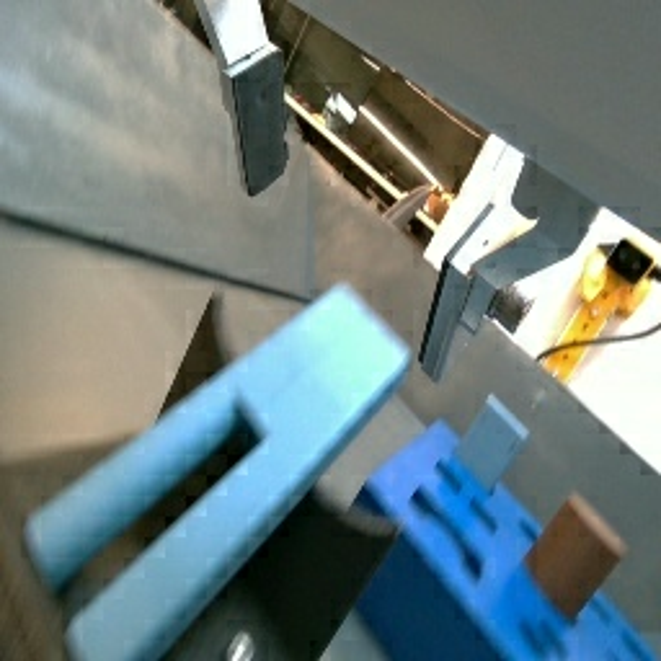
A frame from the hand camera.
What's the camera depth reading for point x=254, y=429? 159mm
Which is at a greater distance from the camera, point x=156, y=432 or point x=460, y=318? point x=156, y=432
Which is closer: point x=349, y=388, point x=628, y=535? point x=349, y=388
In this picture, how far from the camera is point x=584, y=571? 263mm
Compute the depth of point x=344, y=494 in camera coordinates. 310mm
